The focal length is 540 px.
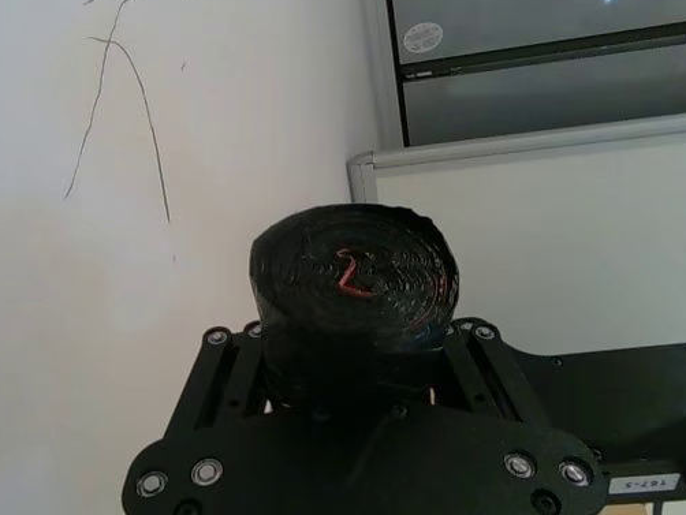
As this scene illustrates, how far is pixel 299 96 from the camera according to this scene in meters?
0.586

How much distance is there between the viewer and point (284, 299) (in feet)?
0.405

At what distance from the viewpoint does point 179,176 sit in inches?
12.98

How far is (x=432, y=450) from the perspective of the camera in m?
0.120

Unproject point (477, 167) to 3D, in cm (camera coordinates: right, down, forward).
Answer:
(19.4, -13.1, 77.6)

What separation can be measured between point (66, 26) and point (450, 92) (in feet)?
3.745

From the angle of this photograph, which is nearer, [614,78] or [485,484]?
[485,484]

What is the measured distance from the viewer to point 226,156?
0.397m

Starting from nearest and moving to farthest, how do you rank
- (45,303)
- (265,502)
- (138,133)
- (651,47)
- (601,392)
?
(265,502) → (601,392) → (45,303) → (138,133) → (651,47)

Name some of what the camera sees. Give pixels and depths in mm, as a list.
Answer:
- roll (354, 279): 129 mm

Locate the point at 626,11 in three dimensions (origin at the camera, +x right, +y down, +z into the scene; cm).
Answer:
(60.8, -52.8, 113.2)

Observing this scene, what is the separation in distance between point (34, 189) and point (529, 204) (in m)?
0.697

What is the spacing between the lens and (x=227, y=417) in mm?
134

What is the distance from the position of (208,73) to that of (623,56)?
1128 millimetres

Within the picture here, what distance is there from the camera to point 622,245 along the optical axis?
789 millimetres

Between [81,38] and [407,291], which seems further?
[81,38]

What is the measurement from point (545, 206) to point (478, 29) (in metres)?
0.602

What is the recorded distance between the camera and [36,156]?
21.4cm
